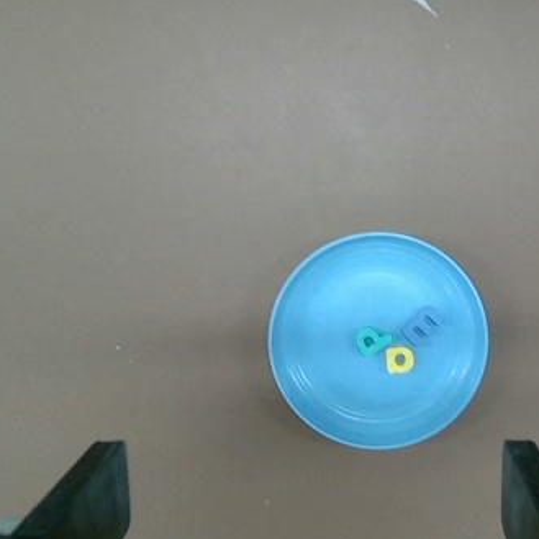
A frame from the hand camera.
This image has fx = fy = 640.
- lateral correction for the blue plate at (372, 280) (cm): right 2.4
- the blue plate at (372, 280) offset from the gripper tips along pointing direction (cm): 42.1
